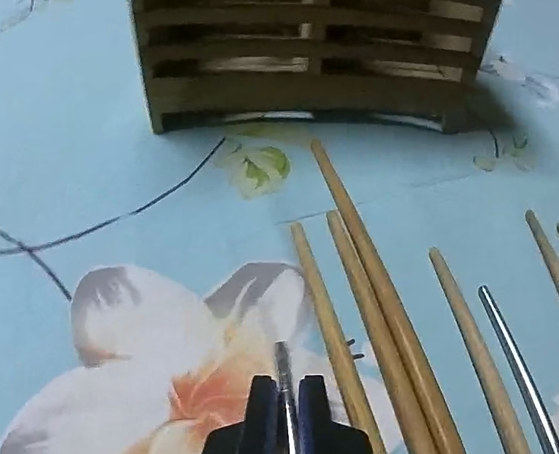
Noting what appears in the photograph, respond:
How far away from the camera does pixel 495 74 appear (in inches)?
9.86

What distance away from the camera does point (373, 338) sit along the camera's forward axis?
0.14 meters

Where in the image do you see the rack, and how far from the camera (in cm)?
[316, 1], 15.8 cm

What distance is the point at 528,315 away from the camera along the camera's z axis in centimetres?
14.5

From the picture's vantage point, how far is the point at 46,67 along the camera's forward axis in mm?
230

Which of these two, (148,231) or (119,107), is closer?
(148,231)

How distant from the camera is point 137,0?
150 millimetres

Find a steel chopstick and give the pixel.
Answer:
(280, 382)

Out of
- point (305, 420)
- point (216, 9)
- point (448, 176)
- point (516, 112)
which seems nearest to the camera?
point (305, 420)

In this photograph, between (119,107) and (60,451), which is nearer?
(60,451)

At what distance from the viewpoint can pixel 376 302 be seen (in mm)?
143

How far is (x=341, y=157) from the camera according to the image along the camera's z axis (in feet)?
0.62

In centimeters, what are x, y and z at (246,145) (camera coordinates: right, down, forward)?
(-1.3, -3.3, 18.9)

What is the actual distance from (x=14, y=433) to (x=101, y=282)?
0.184 feet

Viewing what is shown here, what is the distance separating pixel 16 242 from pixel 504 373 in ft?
0.57

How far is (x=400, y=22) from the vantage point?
16.6 centimetres

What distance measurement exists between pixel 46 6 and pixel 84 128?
177mm

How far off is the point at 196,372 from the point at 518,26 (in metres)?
0.35

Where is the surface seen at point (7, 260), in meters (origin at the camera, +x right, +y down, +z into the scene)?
(-0.097, 0.010, 0.147)
